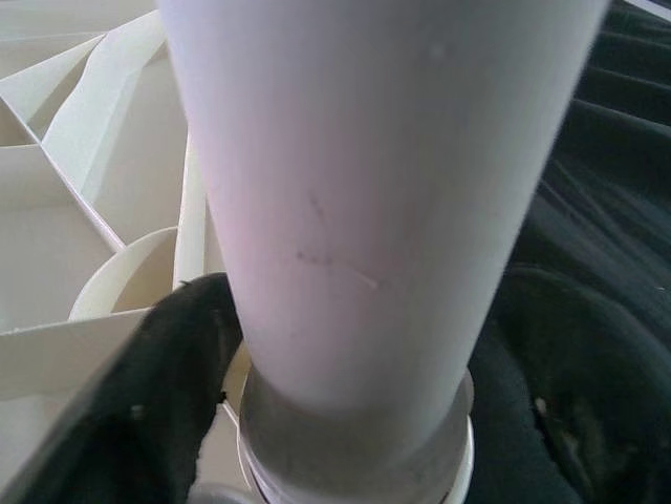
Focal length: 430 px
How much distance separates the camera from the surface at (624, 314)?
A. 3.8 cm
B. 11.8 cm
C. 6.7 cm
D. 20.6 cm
C.
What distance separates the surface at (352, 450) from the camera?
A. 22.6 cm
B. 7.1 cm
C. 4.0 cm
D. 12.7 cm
B.
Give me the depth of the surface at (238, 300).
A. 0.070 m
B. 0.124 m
A.
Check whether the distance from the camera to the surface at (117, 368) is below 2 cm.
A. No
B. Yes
A.
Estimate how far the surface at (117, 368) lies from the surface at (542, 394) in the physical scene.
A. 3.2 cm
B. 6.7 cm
B.
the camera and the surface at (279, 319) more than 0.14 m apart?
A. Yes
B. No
B.
